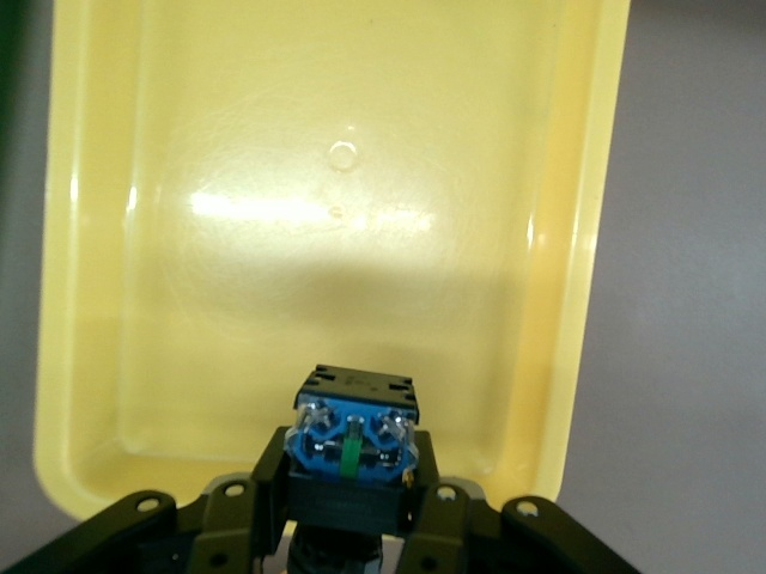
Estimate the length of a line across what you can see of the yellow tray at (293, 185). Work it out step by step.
True size ≈ 26.3 cm
Edge pixels: (44, 258), (593, 258)
Size in the image = 593 - 44 = 549 px
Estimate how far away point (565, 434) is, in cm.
24.4
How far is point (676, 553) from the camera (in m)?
0.288
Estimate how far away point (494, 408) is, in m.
0.266
